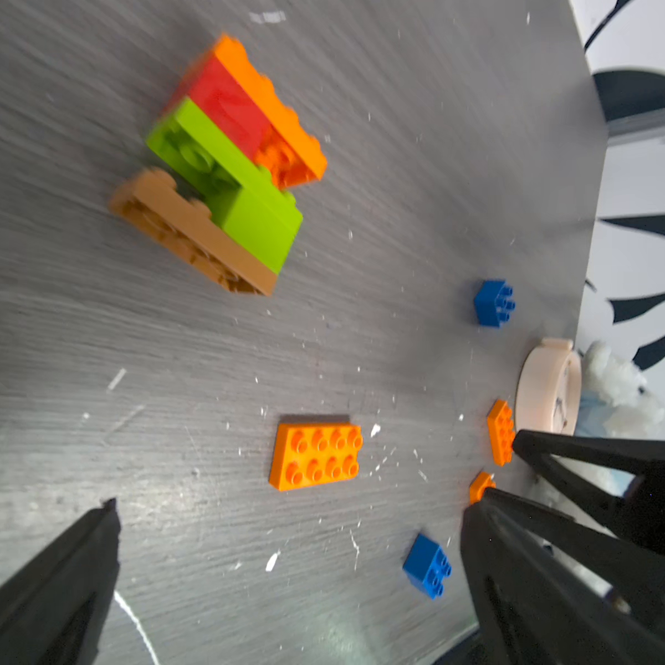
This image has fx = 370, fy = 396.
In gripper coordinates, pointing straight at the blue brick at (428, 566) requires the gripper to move down.
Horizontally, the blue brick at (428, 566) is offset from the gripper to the right.
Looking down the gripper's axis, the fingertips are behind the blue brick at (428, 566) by 12.2 cm.
